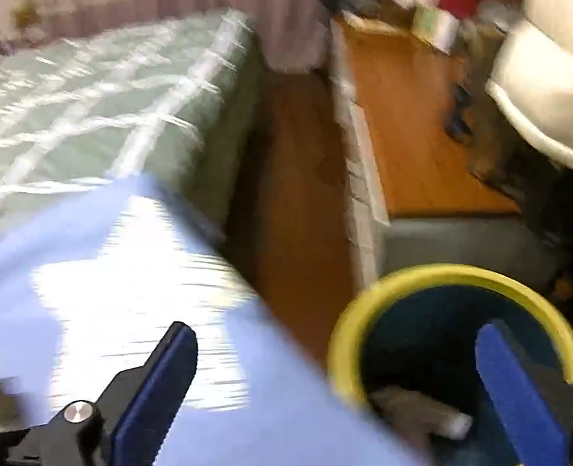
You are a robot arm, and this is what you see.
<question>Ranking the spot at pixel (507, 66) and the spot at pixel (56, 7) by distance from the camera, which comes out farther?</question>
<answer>spot at pixel (56, 7)</answer>
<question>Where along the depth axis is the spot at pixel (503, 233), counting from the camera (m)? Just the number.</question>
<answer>0.68</answer>
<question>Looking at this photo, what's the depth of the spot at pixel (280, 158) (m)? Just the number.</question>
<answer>1.96</answer>
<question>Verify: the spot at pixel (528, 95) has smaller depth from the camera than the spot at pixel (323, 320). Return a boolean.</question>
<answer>True</answer>
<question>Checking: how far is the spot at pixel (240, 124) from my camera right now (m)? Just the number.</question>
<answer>1.57</answer>
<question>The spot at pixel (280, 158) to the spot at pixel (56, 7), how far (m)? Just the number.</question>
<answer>2.31</answer>
